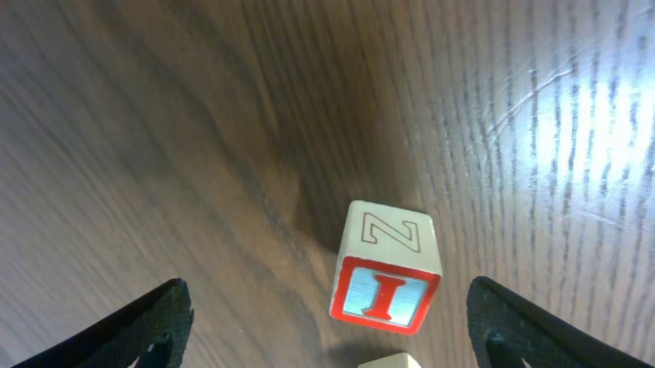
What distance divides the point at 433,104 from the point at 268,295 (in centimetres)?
11.1

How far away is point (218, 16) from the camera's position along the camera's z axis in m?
0.097

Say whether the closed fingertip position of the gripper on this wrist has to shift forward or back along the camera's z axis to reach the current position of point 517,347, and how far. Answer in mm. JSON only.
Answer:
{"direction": "back", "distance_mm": 29}

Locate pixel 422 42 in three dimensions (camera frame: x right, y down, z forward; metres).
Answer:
(0.027, -0.039, 0.093)

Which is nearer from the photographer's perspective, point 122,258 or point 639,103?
point 639,103

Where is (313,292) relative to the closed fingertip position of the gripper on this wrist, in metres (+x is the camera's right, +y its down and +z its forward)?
(-0.005, 0.015, 0.055)

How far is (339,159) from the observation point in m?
0.115

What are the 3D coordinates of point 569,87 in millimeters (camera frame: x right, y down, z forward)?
(69, -27, 93)

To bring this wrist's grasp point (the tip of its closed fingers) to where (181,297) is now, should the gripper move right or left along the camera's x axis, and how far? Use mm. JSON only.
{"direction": "left", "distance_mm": 39}

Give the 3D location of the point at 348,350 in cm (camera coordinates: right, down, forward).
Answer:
(1.2, 8.5, 16.7)

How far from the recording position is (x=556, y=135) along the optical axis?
0.100 meters

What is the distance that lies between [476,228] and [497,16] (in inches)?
2.75

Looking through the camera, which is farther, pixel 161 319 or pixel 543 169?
pixel 543 169

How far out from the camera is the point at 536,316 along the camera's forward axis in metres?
0.066

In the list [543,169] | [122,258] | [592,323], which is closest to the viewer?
[543,169]

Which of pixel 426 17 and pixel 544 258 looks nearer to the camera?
pixel 426 17

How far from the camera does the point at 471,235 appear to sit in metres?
0.122

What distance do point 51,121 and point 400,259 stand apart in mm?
137

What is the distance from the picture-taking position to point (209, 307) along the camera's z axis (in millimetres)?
167

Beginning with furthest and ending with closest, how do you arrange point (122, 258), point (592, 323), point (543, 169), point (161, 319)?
point (122, 258)
point (592, 323)
point (543, 169)
point (161, 319)

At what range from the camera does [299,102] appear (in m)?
0.107

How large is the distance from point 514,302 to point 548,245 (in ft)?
0.202

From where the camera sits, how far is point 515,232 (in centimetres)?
11.9

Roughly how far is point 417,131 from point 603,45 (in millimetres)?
52

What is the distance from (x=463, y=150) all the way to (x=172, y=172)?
10.6 centimetres

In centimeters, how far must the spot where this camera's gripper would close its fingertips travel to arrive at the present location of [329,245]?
4.1

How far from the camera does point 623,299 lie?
0.126 m
